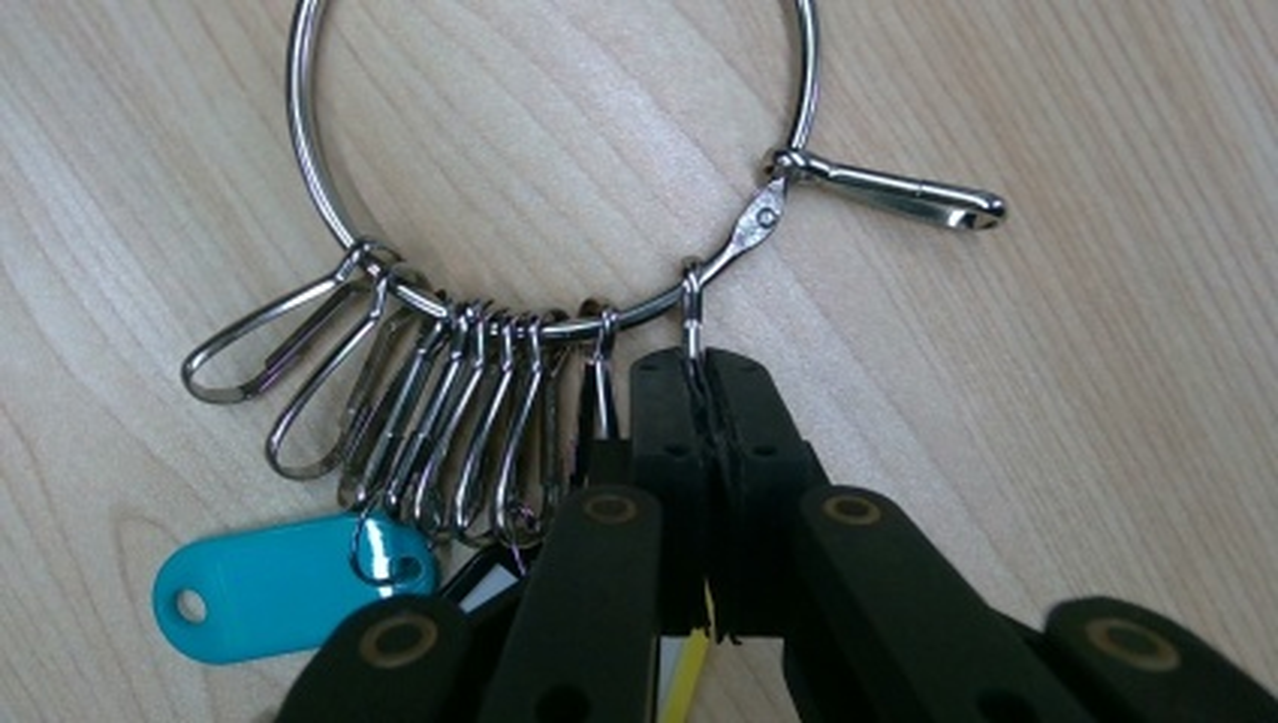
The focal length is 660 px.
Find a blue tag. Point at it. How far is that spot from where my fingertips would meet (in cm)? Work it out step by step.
Where the fingertips would meet: pixel (689, 399), depth: about 11.2 cm
Blue tag: pixel (260, 588), depth: about 10.6 cm
Ahead = object depth - fingertip depth = 10.6 - 11.2 = -0.6 cm
Right of the fingertips: about -7.0 cm
Down from the fingertips: about 3.1 cm
Total distance = sqrt(ahead^2 + right^2 + down^2) = sqrt((-0.6)^2 + (-7.0)^2 + 3.1^2) = 7.7 cm
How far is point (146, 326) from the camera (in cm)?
10.7
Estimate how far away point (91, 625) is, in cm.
10.8
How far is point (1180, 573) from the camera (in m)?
0.12
